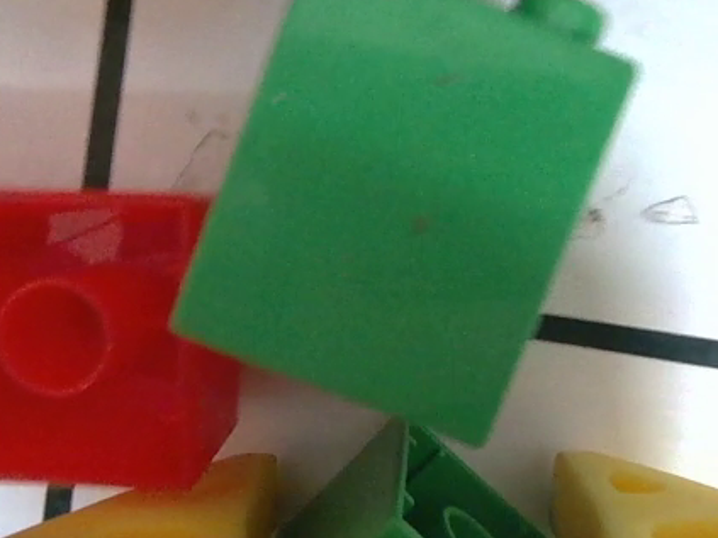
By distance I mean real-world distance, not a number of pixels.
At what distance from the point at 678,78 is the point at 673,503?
54mm

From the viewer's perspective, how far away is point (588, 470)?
3.23 inches

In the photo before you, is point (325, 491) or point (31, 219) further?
point (325, 491)

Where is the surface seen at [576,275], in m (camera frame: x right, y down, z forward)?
(0.030, 0.001, 0.090)

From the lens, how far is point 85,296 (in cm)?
7.2

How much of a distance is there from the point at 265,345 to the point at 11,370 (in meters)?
0.031

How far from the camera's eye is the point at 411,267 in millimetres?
60

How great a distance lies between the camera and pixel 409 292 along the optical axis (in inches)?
2.38

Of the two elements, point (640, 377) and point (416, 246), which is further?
point (640, 377)

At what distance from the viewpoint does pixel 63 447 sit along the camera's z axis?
76 millimetres

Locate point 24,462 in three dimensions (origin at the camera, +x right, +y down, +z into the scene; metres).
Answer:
(-0.036, 0.021, 0.076)

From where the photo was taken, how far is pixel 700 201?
0.288 ft

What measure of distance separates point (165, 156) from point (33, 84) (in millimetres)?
21

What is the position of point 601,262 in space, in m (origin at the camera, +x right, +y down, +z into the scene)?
(0.033, -0.001, 0.090)

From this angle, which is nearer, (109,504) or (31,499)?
(109,504)

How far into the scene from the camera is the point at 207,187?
9.3 cm

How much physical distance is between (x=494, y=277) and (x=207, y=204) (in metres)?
0.034

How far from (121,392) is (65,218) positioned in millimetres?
20

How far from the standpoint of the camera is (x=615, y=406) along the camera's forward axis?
3.62 inches

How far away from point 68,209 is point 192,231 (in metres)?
0.014

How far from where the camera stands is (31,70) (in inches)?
3.69
